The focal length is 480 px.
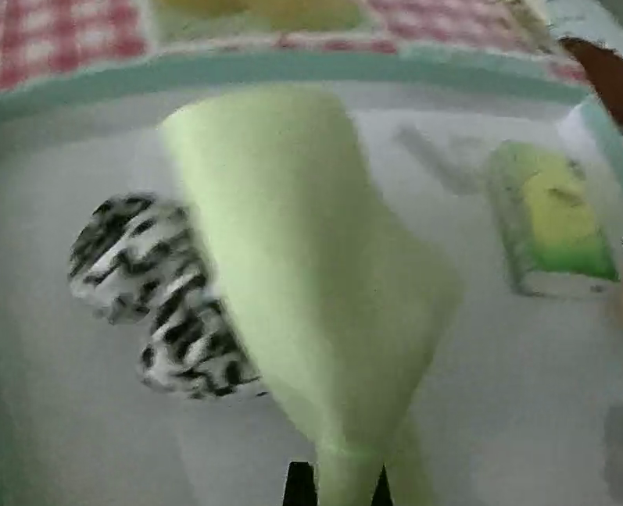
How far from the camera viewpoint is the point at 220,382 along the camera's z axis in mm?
107

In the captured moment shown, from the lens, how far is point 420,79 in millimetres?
194

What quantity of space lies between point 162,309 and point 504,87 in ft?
0.637

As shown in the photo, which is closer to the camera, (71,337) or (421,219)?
(71,337)

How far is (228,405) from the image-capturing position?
0.130 m

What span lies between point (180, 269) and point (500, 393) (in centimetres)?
12.2

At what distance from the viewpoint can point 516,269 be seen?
177mm

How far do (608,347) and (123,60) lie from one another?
243mm

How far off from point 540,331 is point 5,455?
19.0cm

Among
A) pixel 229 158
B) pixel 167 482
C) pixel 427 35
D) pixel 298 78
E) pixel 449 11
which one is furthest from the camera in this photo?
pixel 449 11

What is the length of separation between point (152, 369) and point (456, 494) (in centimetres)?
10.3

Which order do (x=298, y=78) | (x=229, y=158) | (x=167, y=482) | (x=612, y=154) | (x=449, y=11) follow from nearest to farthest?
(x=229, y=158)
(x=167, y=482)
(x=298, y=78)
(x=612, y=154)
(x=449, y=11)

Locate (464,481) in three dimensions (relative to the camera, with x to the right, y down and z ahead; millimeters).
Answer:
(50, 73, 138)

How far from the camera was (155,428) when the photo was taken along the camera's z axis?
12.1 cm

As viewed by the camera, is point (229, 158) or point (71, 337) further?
point (71, 337)

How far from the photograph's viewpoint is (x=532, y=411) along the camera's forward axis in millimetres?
157

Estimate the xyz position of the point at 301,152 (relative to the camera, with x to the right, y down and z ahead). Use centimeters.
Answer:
(-0.2, -1.8, 8.2)

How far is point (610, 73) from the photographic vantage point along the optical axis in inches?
12.19

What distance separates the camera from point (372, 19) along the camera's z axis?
23.8 cm

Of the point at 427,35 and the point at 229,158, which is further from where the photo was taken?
the point at 427,35

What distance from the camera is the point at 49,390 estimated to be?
11.7 cm

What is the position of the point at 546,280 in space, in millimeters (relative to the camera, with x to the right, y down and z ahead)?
(89, 8, 168)
